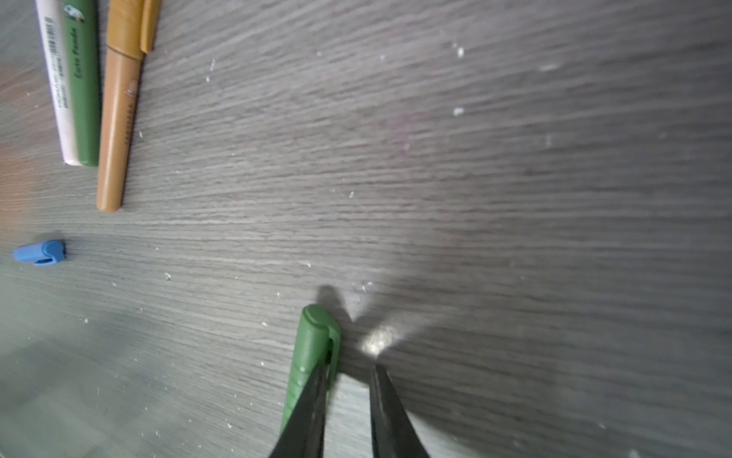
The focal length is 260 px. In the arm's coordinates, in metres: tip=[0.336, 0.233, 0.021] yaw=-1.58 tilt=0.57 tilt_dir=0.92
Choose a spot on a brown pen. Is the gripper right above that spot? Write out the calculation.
Brown pen: at (133, 15)
Where the gripper would land: (353, 368)
Gap right in the image ~ -0.097 m
Gap up in the image ~ 0.135 m
Image right, in the arm's axes = (cos(yaw), sin(yaw)) = (cos(-1.58), sin(-1.58)) = (-0.009, -1.000)
Image up, in the arm's axes = (-sin(yaw), cos(yaw)) = (1.000, -0.009)
Move = gap right * image right + gap up * image up = -0.097 * (-0.009, -1.000) + 0.135 * (1.000, -0.009) = (0.136, 0.096) m
Target = tip + move = (0.336, 0.233) + (0.136, 0.096) = (0.472, 0.329) m
Length of the move = sqrt(0.136**2 + 0.096**2) = 0.166 m
Lined up (within 0.02 m)? 0.166 >= 0.02, so no
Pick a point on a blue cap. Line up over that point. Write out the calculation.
Blue cap: at (52, 255)
Where the gripper would land: (353, 368)
Gap right in the image ~ -0.233 m
Gap up in the image ~ 0.023 m
Image right, in the arm's axes = (cos(yaw), sin(yaw)) = (cos(-1.58), sin(-1.58)) = (-0.009, -1.000)
Image up, in the arm's axes = (-sin(yaw), cos(yaw)) = (1.000, -0.009)
Move = gap right * image right + gap up * image up = -0.233 * (-0.009, -1.000) + 0.023 * (1.000, -0.009) = (0.025, 0.233) m
Target = tip + move = (0.336, 0.233) + (0.025, 0.233) = (0.361, 0.466) m
Length of the move = sqrt(0.025**2 + 0.233**2) = 0.234 m
Lined up already (within 0.02 m)? 0.234 >= 0.02, so no
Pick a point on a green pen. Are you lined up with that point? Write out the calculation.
Green pen: at (85, 43)
Where the gripper would land: (353, 368)
Gap right in the image ~ -0.145 m
Gap up in the image ~ 0.136 m
Image right, in the arm's axes = (cos(yaw), sin(yaw)) = (cos(-1.58), sin(-1.58)) = (-0.009, -1.000)
Image up, in the arm's axes = (-sin(yaw), cos(yaw)) = (1.000, -0.009)
Move = gap right * image right + gap up * image up = -0.145 * (-0.009, -1.000) + 0.136 * (1.000, -0.009) = (0.137, 0.144) m
Target = tip + move = (0.336, 0.233) + (0.137, 0.144) = (0.473, 0.377) m
Length of the move = sqrt(0.137**2 + 0.144**2) = 0.199 m
Lined up (within 0.02 m)? 0.199 >= 0.02, so no
